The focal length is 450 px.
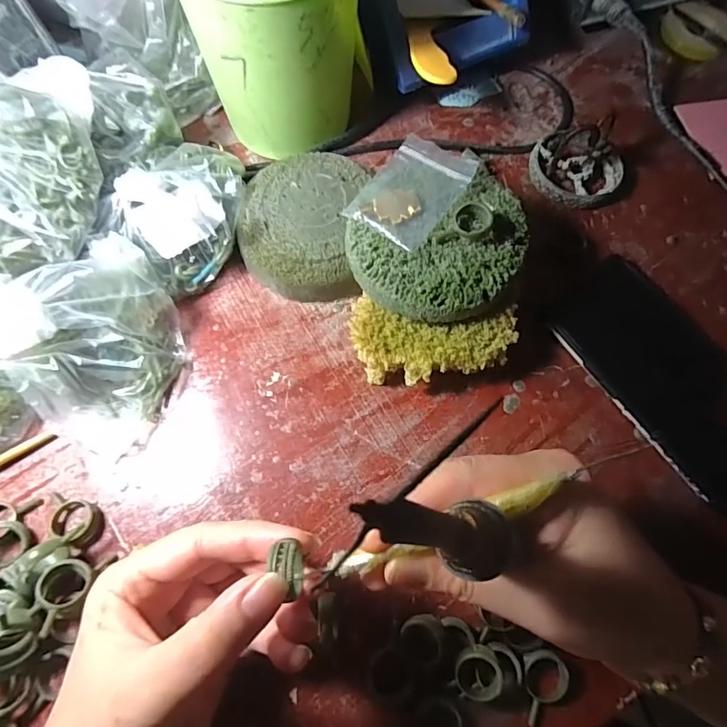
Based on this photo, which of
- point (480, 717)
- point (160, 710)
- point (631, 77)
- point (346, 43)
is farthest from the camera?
point (631, 77)

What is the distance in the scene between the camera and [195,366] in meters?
0.294

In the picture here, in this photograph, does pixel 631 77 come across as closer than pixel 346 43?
No

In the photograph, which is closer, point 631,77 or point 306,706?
point 306,706

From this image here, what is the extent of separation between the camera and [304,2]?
0.813 feet

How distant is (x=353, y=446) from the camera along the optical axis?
0.906 ft

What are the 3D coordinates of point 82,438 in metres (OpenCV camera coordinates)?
(-0.166, 0.044, 0.269)

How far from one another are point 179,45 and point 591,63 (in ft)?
1.131

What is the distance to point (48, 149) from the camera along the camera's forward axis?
256 millimetres

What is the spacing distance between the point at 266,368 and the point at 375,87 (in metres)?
0.256

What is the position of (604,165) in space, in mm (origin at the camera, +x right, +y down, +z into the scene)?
(189, -156, 349)

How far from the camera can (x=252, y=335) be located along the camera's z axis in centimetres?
30.3

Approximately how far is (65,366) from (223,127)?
231 millimetres

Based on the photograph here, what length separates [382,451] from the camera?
10.82 inches

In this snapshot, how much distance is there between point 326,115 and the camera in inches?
12.86

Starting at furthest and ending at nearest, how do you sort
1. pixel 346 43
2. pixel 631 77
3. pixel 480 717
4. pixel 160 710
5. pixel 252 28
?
pixel 631 77 → pixel 346 43 → pixel 252 28 → pixel 480 717 → pixel 160 710

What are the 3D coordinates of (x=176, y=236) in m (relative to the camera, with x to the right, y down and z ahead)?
(-0.118, -0.081, 0.288)

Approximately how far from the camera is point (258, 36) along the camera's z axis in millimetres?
259

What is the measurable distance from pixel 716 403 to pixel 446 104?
0.301 m

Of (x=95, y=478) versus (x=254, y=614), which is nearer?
(x=254, y=614)

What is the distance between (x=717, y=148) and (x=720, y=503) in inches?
11.30

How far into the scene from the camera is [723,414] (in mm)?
271

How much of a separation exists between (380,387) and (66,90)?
266 mm
